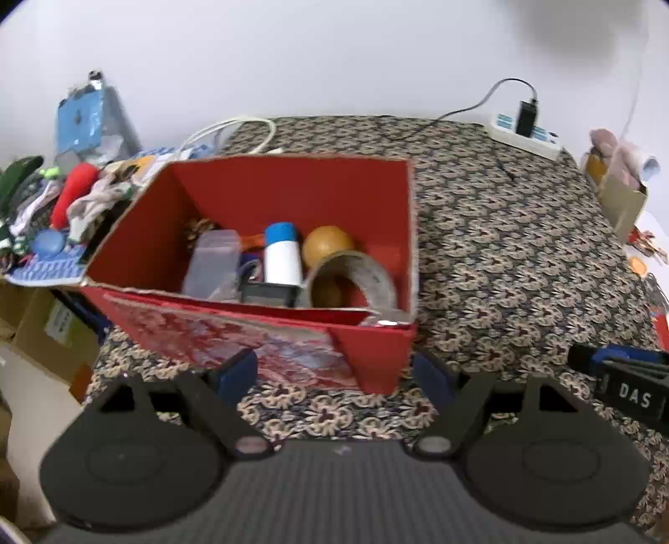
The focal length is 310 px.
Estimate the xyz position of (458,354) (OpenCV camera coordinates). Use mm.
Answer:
(116, 78, 296)

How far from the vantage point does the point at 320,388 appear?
0.280m

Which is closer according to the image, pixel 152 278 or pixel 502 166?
pixel 152 278

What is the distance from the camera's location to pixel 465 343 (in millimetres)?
303

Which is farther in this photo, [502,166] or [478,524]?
[502,166]

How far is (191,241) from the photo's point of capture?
0.366 meters

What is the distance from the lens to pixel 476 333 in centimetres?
31.0

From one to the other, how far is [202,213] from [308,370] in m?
0.270

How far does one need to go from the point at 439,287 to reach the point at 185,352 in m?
0.282

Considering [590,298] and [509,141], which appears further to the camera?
[509,141]

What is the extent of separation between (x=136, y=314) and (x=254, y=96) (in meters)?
0.603

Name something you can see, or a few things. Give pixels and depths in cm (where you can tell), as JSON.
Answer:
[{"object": "red box", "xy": [376, 352], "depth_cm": 19.8}, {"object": "blue cap", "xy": [281, 232], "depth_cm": 36.5}, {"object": "patterned cloth", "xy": [501, 251], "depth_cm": 37.3}, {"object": "orange-brown ball", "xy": [328, 247]}, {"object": "clear plastic container", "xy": [213, 263]}, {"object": "small dark block", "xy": [267, 293], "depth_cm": 30.7}]

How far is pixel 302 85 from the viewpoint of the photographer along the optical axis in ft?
1.929

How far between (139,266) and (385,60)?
58.5 cm

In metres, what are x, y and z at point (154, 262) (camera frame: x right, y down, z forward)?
(-0.225, -0.018, 0.318)

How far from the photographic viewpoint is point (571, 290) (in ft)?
1.083

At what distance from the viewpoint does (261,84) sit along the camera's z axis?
58.7 centimetres

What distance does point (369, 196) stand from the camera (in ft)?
1.080
